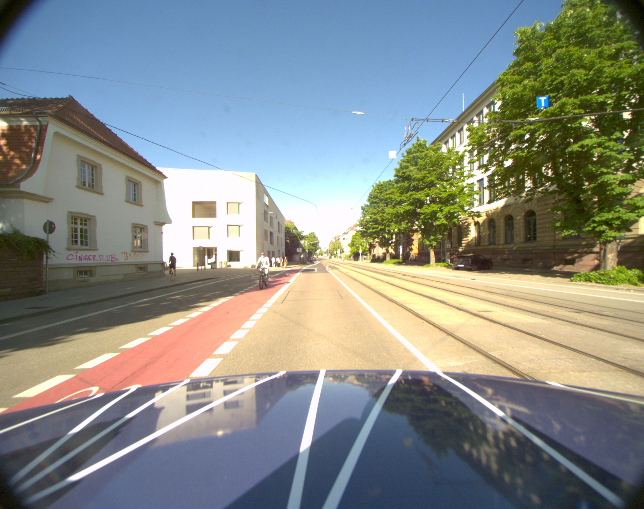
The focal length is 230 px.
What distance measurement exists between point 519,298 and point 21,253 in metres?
19.1

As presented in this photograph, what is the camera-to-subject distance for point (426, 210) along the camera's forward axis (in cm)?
2318

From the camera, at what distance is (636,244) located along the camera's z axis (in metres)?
13.7

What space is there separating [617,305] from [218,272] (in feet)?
85.4

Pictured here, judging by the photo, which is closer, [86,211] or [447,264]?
[86,211]

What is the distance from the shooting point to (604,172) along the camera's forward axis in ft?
31.5

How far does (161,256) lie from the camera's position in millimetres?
18093

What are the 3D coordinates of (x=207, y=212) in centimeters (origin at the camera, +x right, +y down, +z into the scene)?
(-1889, -722, 3704)

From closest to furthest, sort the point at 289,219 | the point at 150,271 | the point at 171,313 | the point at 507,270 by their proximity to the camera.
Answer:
the point at 171,313, the point at 150,271, the point at 507,270, the point at 289,219

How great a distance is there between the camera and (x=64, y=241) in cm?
1115

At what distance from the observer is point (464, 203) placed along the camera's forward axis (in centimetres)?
2199

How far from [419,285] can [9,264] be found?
17311 mm

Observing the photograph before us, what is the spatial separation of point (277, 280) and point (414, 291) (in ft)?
31.4

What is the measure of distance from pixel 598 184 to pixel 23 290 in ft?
79.4

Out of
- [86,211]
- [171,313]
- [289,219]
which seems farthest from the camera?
[289,219]

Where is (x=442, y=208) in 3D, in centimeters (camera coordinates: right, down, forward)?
(1273, -519, 2421)

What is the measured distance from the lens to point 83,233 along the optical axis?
13.6m

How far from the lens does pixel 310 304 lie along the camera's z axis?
7952 millimetres

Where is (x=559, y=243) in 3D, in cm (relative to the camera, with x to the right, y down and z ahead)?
(1891, -107, 1812)

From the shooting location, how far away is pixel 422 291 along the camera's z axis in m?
10.2

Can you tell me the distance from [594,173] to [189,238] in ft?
125

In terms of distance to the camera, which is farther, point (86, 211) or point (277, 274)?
point (277, 274)

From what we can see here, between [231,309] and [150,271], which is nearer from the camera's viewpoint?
[231,309]
